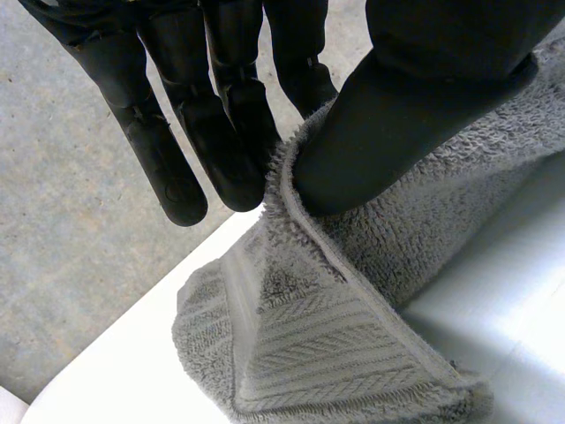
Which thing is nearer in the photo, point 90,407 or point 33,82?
point 90,407

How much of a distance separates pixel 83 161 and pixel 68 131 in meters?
0.05

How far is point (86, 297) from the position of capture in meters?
0.56

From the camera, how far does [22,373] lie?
0.54 m

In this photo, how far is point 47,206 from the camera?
535mm

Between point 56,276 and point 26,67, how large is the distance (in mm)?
321

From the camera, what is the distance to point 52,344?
55.2 centimetres

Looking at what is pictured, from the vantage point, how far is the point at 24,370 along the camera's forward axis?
1.774 ft

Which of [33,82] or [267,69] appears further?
[267,69]

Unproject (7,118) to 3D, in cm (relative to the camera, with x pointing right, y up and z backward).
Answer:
(-40.8, 14.2, -50.7)

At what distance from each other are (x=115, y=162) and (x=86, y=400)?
1.138 ft

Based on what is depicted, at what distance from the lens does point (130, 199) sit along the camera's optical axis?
22.75 inches

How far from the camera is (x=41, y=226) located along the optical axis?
53.4 centimetres

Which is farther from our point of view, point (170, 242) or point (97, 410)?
point (170, 242)

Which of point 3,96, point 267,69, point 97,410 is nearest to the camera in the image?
point 97,410

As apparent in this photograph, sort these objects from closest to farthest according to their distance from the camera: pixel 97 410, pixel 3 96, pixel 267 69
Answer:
pixel 97 410
pixel 3 96
pixel 267 69

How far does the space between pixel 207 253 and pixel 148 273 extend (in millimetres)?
123

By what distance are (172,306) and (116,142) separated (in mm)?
287

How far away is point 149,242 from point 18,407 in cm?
30.2

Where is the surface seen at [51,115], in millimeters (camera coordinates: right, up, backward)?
(-355, 153, -527)

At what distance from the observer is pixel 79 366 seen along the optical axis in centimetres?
52.3

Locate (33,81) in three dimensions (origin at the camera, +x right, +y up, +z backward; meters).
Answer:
(-0.374, 0.200, -0.515)

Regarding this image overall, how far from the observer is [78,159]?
54.5cm
